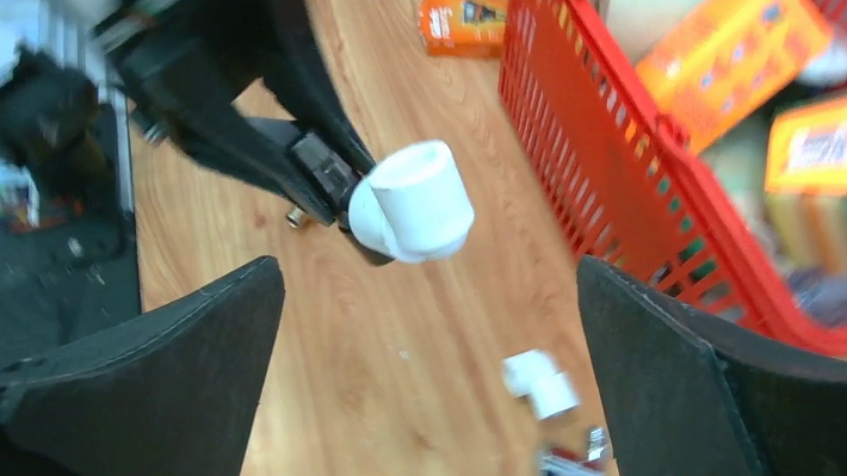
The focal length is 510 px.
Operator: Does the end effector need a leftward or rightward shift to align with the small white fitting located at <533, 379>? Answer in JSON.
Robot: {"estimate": "right"}
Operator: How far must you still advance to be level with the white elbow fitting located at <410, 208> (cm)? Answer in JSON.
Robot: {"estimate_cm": 3.9}
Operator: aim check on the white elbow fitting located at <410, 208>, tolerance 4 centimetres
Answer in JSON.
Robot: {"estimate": true}
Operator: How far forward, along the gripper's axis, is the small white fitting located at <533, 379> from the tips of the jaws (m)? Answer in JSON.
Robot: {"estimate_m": 0.085}
